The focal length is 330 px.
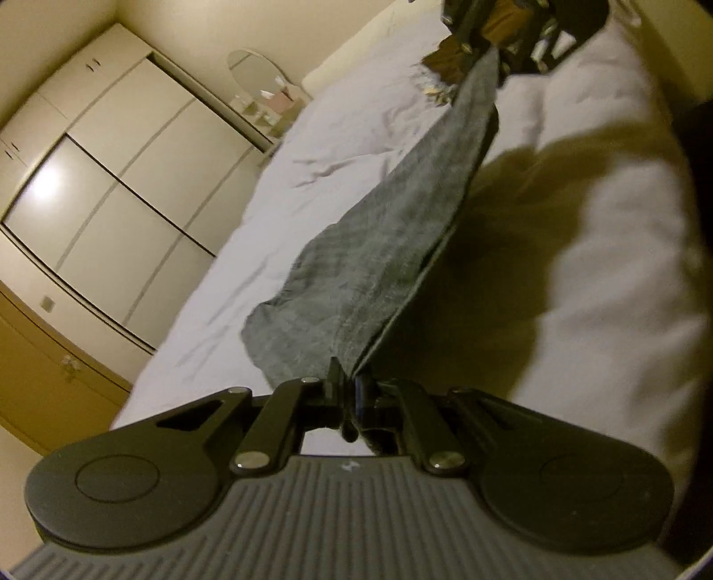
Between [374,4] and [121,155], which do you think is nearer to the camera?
[374,4]

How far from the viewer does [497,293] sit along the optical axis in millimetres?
197

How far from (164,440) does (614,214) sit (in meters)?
0.241

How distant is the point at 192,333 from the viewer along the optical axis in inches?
30.85

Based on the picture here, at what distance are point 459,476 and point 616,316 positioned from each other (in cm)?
14.4

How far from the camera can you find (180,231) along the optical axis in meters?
2.065

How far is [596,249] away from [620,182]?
5.8 centimetres

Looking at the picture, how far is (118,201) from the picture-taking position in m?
1.797

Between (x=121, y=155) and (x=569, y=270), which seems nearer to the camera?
(x=569, y=270)

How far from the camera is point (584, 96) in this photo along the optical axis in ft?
0.740

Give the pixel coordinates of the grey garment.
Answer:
(382, 267)

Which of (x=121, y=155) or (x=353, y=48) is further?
(x=121, y=155)

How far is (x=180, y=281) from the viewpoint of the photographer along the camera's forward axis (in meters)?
2.060

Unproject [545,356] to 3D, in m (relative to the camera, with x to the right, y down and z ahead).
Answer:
(0.100, 0.037, 0.150)

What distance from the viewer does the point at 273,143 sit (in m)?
2.390

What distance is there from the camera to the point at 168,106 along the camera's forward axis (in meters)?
1.990

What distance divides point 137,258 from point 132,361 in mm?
689

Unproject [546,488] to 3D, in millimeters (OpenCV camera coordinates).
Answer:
(35, 36, 44)
